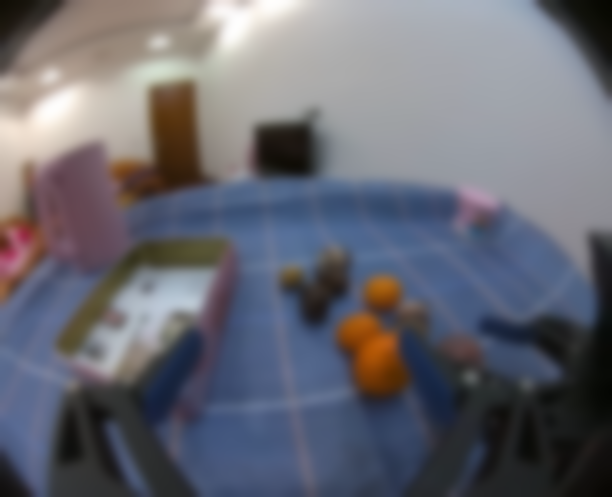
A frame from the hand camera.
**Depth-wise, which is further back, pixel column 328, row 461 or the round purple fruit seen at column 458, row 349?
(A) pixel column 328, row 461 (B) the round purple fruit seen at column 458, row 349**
(B)

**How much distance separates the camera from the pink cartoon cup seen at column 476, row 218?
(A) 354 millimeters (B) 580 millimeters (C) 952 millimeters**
(A)

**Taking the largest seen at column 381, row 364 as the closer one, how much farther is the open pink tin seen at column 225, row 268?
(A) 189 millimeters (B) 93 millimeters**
(B)

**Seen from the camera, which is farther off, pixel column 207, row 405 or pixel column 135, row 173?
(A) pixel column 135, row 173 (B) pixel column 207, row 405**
(A)

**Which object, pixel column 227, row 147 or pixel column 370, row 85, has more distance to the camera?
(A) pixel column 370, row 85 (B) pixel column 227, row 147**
(B)

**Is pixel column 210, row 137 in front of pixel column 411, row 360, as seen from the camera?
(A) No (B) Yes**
(A)

